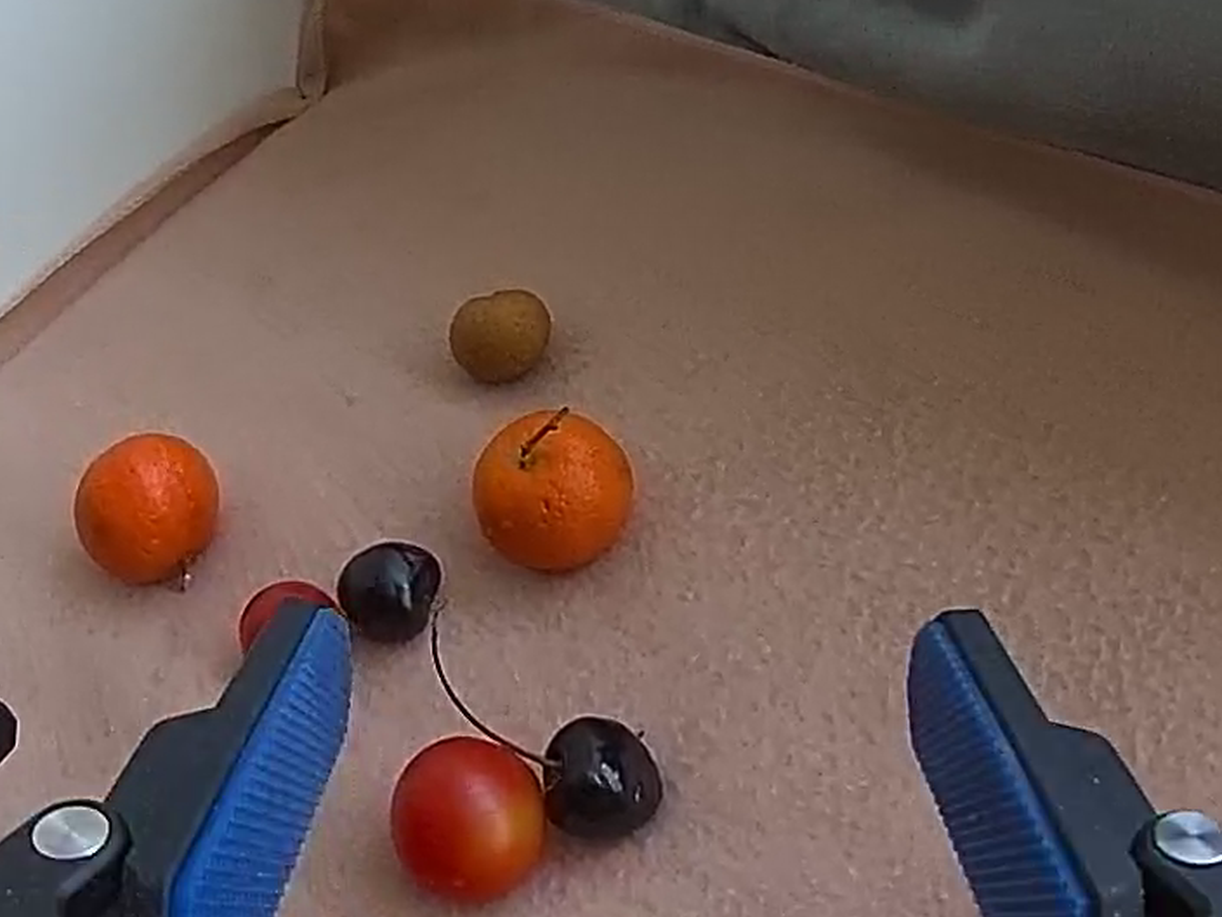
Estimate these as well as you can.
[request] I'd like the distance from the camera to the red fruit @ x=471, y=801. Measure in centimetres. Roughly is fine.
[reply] 19 cm.
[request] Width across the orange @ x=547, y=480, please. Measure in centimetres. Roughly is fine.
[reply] 4 cm.
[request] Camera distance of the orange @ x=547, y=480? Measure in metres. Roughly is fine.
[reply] 0.24 m.
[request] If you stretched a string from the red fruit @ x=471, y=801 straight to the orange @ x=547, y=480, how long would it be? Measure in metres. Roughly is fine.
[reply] 0.08 m.
